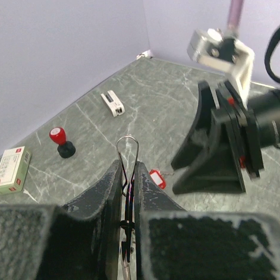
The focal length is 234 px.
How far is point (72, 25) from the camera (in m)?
0.653
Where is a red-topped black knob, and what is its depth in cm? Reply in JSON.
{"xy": [61, 144], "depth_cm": 55.2}
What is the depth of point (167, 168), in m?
0.500
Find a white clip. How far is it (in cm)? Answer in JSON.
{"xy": [112, 104], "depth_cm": 65.3}
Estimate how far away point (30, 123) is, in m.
0.683
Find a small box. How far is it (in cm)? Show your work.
Position in the image: (12, 169)
Edge pixels: (4, 194), (19, 147)
Span in the image = √((19 − 4)² + (194 − 147)²) = 49 px
True span ≈ 11.8 cm
Distance = focal length × true span ÷ span in the image = 234 × 11.8 ÷ 49 = 56.4 cm
